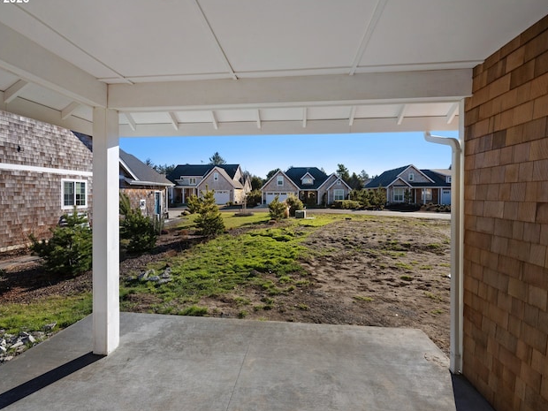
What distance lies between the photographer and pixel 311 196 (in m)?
5.55

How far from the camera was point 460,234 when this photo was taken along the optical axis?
86.6 inches

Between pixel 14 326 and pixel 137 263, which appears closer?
pixel 14 326

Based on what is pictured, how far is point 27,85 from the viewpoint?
2032 mm

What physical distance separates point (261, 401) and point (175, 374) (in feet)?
2.62

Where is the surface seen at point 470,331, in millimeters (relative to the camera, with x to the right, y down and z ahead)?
(1587, 1020, 2082)

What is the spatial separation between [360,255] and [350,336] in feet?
6.81

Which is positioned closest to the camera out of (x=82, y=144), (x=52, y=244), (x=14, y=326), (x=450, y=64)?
(x=450, y=64)

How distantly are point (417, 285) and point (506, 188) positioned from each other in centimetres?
301

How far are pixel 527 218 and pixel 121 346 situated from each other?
3.52 metres

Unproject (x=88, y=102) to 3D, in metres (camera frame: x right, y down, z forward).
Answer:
(-1.65, -0.92, 2.25)

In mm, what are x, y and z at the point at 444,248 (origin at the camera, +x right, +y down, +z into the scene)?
(2981, 758, 4503)

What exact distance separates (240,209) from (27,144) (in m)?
3.78

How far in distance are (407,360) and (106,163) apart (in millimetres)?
3385

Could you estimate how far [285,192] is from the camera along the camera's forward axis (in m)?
5.52

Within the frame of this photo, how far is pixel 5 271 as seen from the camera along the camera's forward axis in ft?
12.0

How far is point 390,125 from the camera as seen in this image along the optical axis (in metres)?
3.01

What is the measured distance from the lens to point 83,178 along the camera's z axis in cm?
471

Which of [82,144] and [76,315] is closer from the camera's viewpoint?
[76,315]

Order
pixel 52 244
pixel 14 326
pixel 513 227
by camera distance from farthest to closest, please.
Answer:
1. pixel 52 244
2. pixel 14 326
3. pixel 513 227

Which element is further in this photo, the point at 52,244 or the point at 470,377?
the point at 52,244

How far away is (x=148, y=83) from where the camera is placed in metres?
2.34

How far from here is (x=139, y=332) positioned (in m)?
2.88
